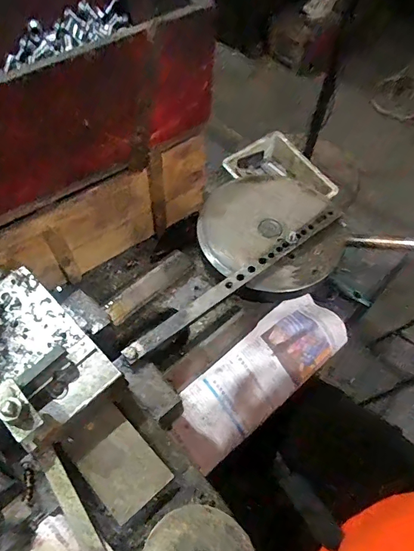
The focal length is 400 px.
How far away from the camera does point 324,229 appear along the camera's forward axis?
54.8cm

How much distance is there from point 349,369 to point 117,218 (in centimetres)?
103.2

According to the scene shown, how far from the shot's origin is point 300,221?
0.56 meters

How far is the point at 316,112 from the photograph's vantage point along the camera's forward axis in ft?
6.47

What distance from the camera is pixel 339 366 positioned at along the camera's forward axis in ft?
4.46

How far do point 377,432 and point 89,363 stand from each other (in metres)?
0.45

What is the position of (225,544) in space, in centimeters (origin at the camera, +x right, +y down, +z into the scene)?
(1.7, 24.0, 32.2)

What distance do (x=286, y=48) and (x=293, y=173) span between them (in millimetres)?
1808

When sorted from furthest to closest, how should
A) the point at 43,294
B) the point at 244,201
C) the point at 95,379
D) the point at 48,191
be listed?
1. the point at 244,201
2. the point at 48,191
3. the point at 43,294
4. the point at 95,379

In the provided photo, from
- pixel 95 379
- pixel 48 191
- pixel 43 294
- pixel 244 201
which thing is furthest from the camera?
pixel 244 201

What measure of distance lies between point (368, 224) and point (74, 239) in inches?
55.92

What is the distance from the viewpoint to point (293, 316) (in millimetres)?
612

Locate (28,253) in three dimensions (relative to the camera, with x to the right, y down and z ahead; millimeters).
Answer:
(-252, -26, 564)

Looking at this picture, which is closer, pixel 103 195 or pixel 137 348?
pixel 137 348

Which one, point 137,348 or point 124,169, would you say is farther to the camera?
point 124,169

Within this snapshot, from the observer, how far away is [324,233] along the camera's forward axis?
547 millimetres

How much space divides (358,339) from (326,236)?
930 millimetres

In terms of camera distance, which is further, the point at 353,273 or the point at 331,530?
the point at 353,273

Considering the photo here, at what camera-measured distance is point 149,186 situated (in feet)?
2.05

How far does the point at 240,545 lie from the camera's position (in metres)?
0.32

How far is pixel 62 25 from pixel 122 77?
0.20m

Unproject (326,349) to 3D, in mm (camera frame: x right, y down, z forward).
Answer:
(178, 117, 610)

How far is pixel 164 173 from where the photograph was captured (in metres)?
0.62
